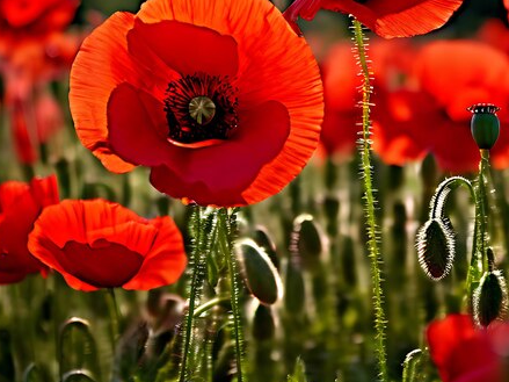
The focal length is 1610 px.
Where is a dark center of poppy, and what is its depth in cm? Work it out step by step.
Position in the image: (201, 108)
Edge pixels: (165, 110), (235, 106)
Size in pixels = √((235 − 165)² + (110 − 106)²) = 70 px
Physical size ≈ 2.3 cm
Depth = focal length × physical size ÷ size in pixels = 1610 × 2.3 ÷ 70 = 52.9 cm
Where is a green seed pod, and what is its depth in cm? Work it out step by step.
Position in the image: (436, 247)
Edge pixels: (435, 280), (436, 218)
Size in pixels = √((436 − 435)² + (280 − 218)²) = 62 px
Physical size ≈ 1.9 cm
Depth = focal length × physical size ÷ size in pixels = 1610 × 1.9 ÷ 62 = 49.3 cm
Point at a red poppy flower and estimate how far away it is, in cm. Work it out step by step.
Position in the image: (200, 95)
Edge pixels: (72, 70), (320, 121)
Size in pixels = √((320 − 72)² + (121 − 70)²) = 253 px
Physical size ≈ 7.9 cm
Depth = focal length × physical size ÷ size in pixels = 1610 × 7.9 ÷ 253 = 50.3 cm
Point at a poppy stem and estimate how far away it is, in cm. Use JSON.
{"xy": [373, 240], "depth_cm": 49.8}
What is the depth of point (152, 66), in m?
0.51
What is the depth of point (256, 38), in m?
0.49
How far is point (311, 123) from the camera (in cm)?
49.2
